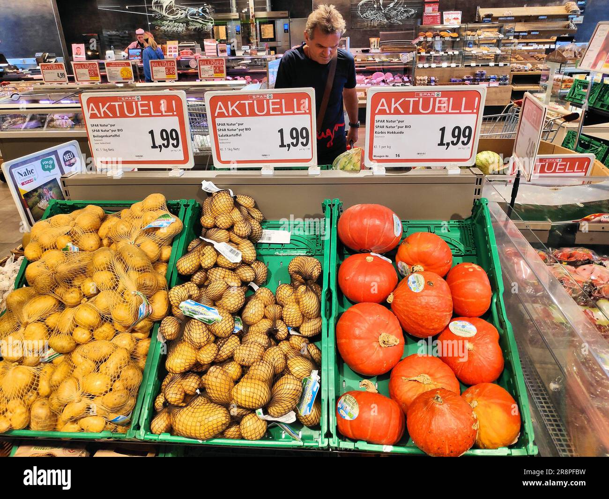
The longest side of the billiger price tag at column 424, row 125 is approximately 27.0 cm.
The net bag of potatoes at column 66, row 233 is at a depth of 107.0 cm.
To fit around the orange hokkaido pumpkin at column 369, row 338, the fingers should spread 14.3 cm.
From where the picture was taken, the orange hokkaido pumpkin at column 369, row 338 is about 90.2 cm away.
